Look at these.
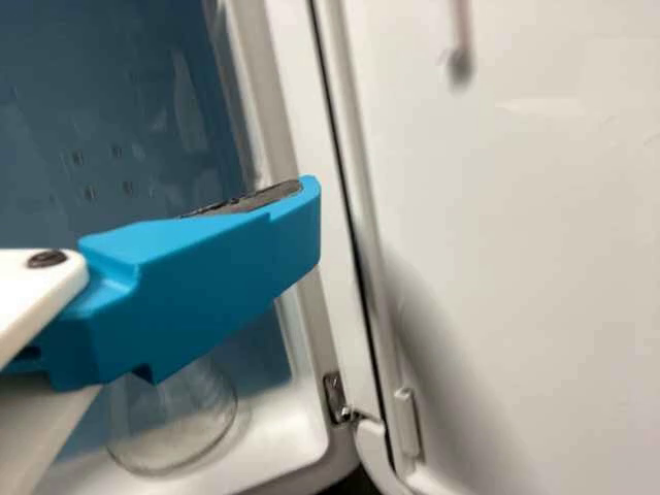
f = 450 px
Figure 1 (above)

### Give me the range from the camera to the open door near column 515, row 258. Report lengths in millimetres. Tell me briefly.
154 mm or so.

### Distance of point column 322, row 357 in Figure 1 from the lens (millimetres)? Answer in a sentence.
I'd say 253 mm.

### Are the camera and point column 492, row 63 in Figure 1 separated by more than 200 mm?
No.

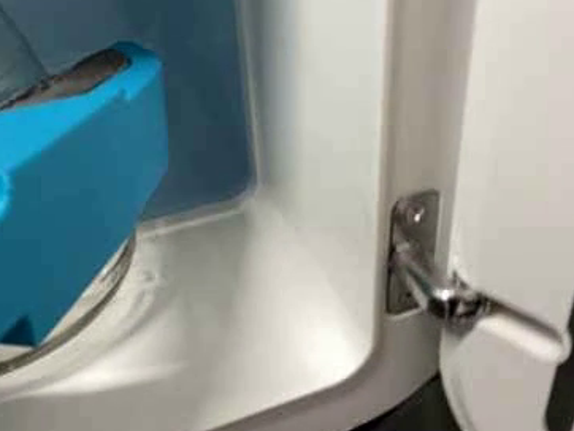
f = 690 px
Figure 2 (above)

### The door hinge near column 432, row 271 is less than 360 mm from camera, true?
Yes.

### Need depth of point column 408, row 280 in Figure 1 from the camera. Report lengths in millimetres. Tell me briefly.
Looks like 192 mm.

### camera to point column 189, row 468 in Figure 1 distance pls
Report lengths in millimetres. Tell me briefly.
276 mm from the camera.

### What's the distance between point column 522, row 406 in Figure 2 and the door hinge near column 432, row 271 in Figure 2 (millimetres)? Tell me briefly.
roughly 35 mm

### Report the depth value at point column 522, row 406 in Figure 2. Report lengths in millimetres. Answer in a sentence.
Its depth is about 155 mm.

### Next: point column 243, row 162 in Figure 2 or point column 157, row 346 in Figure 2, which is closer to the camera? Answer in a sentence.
Point column 157, row 346 in Figure 2 is closest.

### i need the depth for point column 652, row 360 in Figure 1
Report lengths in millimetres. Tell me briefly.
Roughly 133 mm.

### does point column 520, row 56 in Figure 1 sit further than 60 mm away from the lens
Yes.

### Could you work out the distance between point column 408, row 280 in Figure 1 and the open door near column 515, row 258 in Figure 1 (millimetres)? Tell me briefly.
roughly 49 mm

